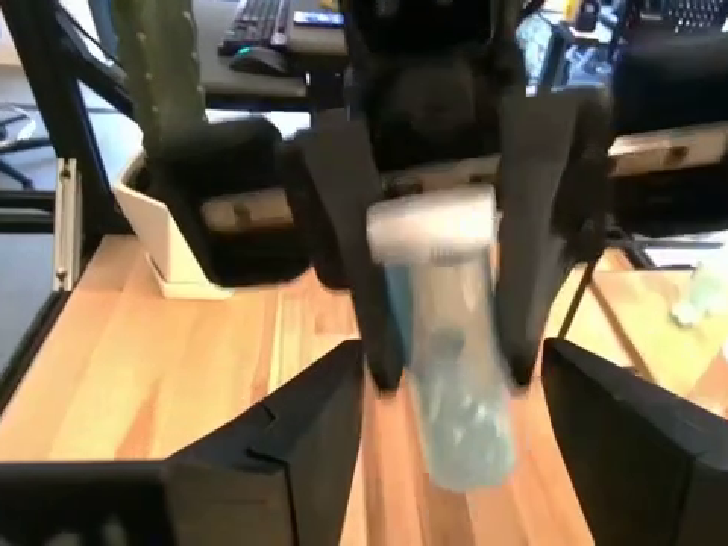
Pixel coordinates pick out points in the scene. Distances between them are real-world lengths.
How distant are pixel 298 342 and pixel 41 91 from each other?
0.38 meters

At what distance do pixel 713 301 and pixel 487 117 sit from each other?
34.8 cm

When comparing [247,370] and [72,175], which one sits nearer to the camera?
[247,370]

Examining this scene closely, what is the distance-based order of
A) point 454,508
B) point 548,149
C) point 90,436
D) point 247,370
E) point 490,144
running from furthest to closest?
point 247,370 > point 90,436 > point 454,508 > point 490,144 > point 548,149

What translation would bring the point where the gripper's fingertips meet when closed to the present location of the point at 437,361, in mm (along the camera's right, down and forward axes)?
(-6, 1, 0)

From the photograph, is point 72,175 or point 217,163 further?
point 72,175

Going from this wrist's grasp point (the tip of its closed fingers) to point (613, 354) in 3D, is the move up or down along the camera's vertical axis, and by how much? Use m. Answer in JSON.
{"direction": "down", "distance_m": 0.045}

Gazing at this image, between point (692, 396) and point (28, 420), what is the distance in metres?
0.54

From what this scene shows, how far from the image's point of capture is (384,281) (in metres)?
0.11

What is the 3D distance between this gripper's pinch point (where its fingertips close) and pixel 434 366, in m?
0.007

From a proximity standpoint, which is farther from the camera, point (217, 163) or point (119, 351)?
point (119, 351)

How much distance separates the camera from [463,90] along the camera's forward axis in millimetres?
153

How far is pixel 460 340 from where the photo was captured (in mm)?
105

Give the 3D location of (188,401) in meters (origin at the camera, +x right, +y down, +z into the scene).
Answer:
(-0.163, 0.121, 0.481)

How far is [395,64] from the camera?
0.522ft

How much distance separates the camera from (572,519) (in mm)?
397

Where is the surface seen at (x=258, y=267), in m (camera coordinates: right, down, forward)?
(-0.040, -0.002, 0.197)

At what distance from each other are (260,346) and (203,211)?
0.37m

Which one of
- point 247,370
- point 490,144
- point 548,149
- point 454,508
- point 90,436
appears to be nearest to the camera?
point 548,149

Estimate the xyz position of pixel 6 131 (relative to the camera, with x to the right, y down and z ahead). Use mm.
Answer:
(-1642, -657, 2440)

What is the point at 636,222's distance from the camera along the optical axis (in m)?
0.17

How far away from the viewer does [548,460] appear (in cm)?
44.0

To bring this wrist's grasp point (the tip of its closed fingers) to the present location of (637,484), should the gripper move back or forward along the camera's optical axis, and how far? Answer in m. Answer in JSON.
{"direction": "back", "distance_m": 0.042}

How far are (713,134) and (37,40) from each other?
1.975 feet

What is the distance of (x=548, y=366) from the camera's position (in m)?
0.10

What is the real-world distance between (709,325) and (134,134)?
621 mm

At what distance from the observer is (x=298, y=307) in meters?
0.58
